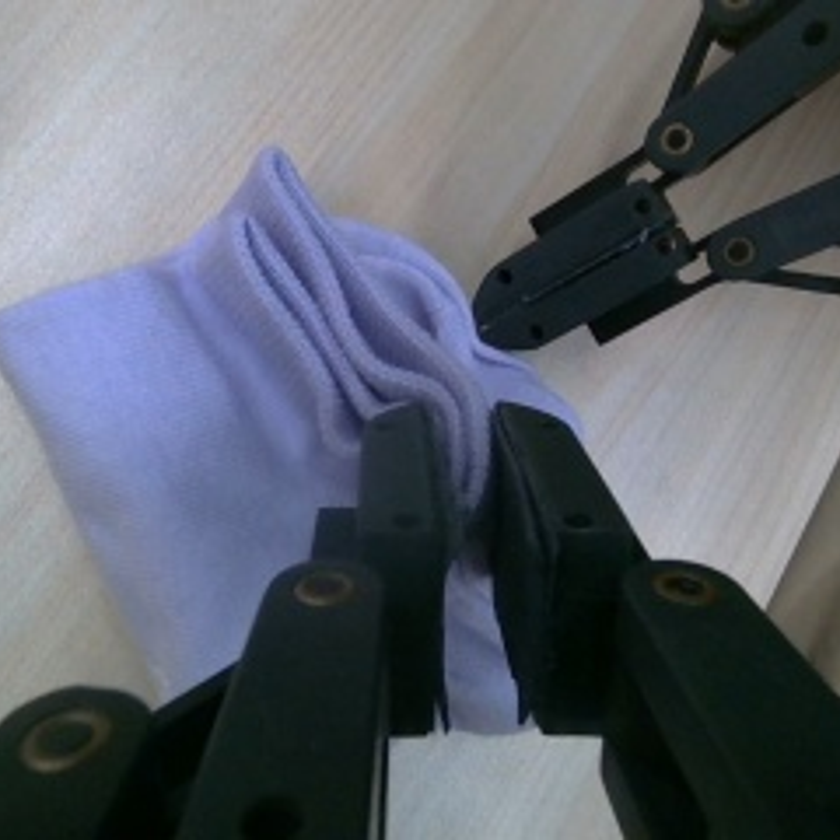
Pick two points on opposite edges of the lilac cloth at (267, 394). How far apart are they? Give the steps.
Physical size ≈ 7.5 cm
Endpoints: (75, 510), (453, 284)
Size in the image = √((453 − 75)² + (510 − 284)²) = 440 px
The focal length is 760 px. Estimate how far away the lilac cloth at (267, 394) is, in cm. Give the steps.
Depth = focal length × physical size ÷ size in the image = 760 × 7.5 ÷ 440 = 13.0 cm
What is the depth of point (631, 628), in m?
0.07
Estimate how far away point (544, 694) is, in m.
0.08
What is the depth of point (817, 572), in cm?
28.5
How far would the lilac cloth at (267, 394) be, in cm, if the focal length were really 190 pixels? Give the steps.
Depth = focal length × physical size ÷ size in the image = 190 × 7.5 ÷ 440 = 3.2 cm
